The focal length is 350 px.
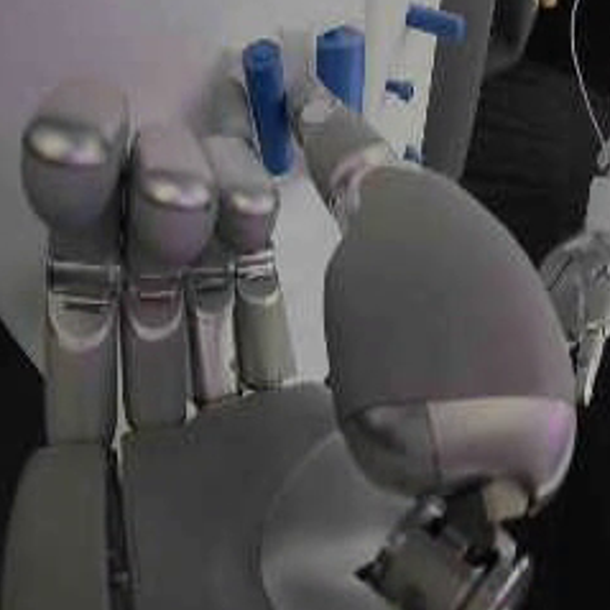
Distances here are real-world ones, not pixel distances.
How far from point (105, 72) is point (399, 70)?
0.227 m

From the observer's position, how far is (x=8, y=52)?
0.061 metres

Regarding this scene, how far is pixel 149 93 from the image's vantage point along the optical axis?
0.103 m

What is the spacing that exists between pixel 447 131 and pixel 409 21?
310mm

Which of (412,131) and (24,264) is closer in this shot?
(24,264)

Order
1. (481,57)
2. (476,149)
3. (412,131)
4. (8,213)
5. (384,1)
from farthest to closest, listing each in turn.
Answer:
(476,149) → (481,57) → (412,131) → (384,1) → (8,213)

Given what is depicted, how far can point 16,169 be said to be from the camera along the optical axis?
0.080 meters

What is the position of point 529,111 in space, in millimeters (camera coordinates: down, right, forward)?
(-876, 1429, 1716)

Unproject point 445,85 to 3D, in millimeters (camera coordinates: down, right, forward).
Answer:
(-219, 188, 382)

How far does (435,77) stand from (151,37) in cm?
34.4

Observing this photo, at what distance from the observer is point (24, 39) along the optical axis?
2.47 inches

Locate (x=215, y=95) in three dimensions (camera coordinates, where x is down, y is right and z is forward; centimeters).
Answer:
(-6.8, -3.7, 12.5)

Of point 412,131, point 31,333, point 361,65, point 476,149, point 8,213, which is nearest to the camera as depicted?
point 8,213

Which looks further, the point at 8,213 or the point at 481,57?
the point at 481,57

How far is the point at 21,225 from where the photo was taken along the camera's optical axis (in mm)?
88

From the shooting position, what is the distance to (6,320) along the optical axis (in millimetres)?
99

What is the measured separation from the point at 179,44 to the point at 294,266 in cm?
14.9

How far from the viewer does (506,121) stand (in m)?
1.655

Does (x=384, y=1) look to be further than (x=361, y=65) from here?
Yes

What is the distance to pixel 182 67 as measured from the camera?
0.352ft

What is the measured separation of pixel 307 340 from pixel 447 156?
0.408 metres

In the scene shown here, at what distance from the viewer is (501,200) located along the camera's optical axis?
131.3cm

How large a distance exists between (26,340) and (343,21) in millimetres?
204
